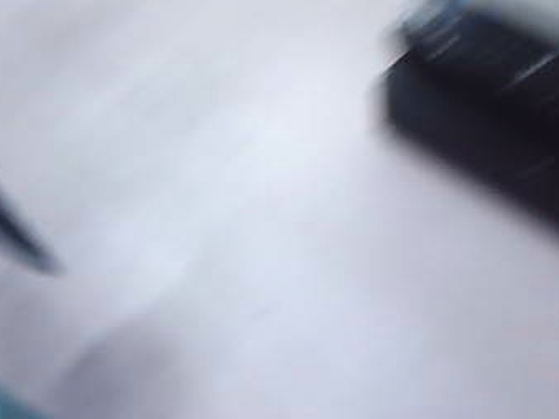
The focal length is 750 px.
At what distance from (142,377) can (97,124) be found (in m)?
0.139

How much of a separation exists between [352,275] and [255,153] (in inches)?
3.00

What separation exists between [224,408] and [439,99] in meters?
0.128

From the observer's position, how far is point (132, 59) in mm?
378

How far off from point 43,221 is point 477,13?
200 millimetres

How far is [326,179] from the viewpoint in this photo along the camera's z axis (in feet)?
0.973

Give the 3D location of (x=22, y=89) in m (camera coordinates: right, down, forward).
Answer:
(-0.135, -0.063, 0.391)

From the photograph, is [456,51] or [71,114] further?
[71,114]

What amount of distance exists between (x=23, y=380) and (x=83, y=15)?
0.711 ft

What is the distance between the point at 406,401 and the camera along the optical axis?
9.33 inches

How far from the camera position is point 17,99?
0.387m

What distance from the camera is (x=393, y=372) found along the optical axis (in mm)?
243

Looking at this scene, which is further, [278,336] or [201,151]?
[201,151]

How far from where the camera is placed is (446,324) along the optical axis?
24.8 cm

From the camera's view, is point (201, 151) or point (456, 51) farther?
point (201, 151)

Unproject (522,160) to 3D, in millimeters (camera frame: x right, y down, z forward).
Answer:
(77, -16, 239)

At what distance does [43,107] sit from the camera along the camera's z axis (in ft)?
1.233

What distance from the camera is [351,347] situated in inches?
9.94

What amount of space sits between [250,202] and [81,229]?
0.076m

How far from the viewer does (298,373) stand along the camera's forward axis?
9.94 inches

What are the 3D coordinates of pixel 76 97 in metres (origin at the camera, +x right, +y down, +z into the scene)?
(-0.101, -0.056, 0.373)
